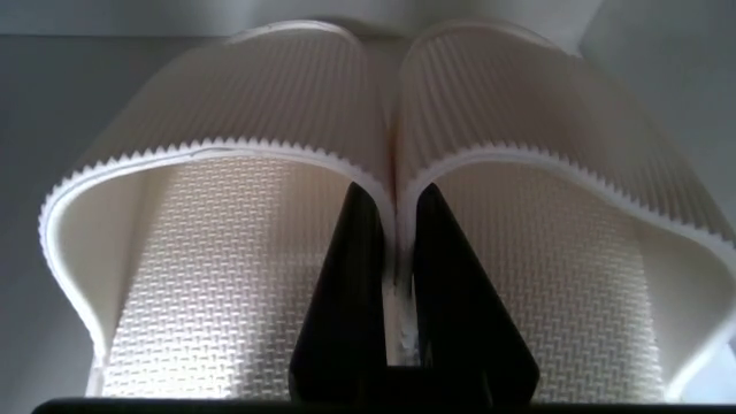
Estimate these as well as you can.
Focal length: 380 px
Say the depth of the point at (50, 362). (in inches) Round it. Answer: The camera is 6 inches from the point at (50, 362).
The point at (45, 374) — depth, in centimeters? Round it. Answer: About 16 centimeters.
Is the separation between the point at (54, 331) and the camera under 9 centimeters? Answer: nope
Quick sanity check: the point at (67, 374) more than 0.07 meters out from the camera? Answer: yep
